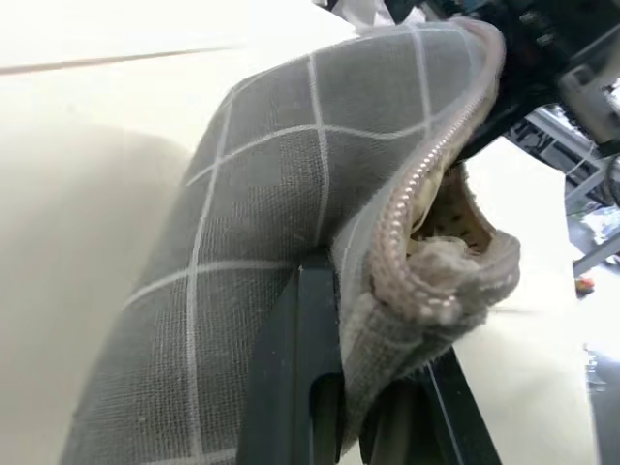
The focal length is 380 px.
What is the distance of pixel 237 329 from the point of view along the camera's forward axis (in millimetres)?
80

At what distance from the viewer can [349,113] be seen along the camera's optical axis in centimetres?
10.1

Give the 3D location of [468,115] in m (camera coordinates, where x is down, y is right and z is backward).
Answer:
(-0.025, 0.033, -0.080)

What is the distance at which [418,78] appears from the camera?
0.101 meters

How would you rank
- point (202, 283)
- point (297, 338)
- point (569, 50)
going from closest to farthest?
1. point (297, 338)
2. point (202, 283)
3. point (569, 50)

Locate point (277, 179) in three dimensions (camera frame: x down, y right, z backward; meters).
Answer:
(-0.014, -0.008, -0.097)

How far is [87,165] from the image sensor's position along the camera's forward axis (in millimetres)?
196

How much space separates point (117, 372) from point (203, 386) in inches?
0.84

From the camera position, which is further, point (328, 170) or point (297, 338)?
point (328, 170)

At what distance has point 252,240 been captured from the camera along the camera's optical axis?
0.093 metres

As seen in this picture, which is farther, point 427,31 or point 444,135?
point 427,31

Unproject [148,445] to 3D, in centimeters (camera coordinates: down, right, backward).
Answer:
(4.0, -3.0, -7.1)

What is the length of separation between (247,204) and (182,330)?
3.4cm

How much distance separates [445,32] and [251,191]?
71 millimetres

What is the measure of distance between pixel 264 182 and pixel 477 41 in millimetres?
69

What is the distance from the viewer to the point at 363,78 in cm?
10.4

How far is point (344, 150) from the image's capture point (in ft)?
0.321

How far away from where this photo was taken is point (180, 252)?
9.9cm

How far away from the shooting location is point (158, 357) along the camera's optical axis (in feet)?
0.254

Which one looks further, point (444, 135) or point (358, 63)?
point (358, 63)

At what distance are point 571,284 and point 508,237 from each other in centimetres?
42.4

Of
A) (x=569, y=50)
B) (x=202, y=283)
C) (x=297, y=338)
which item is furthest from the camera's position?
(x=569, y=50)

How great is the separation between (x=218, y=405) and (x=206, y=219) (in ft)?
0.155
